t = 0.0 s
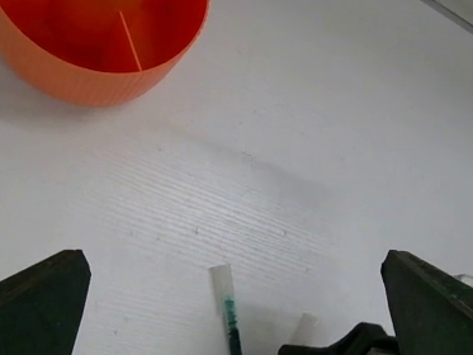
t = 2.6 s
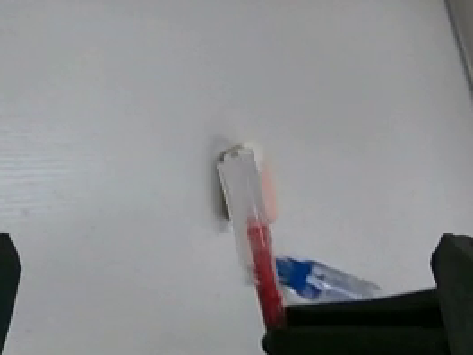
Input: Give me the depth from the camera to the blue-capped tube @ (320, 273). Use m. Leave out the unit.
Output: 0.572
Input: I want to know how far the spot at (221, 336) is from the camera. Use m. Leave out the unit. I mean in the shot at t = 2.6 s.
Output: 0.523
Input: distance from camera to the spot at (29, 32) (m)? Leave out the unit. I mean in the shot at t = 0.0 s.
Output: 0.359
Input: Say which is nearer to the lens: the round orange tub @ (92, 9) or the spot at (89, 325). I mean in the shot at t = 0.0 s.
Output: round orange tub @ (92, 9)
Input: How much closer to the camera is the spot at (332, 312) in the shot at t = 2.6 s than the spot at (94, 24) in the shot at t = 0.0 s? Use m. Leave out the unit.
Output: 0.056
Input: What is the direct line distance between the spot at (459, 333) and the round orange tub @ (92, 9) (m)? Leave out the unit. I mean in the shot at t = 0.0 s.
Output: 0.300
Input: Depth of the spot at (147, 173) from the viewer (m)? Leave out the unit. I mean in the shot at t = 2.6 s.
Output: 0.515
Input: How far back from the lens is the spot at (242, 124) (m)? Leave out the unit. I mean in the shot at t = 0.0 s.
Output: 0.464
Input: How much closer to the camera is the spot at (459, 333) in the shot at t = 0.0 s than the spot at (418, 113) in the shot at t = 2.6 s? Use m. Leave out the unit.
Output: 0.687
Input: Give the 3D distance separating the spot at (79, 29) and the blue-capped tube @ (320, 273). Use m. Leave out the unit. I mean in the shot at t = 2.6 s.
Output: 0.267
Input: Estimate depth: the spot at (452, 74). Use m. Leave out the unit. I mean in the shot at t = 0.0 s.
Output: 0.607
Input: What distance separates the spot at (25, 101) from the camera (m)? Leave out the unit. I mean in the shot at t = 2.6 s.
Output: 0.465
